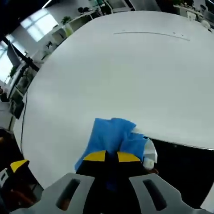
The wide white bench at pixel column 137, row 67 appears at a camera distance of 185 mm.
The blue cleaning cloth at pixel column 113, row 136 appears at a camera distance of 110 mm.
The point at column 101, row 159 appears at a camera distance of 86 mm.
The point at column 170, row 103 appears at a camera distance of 132 mm.
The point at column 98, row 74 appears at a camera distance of 215 mm.
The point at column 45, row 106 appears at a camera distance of 246 mm.
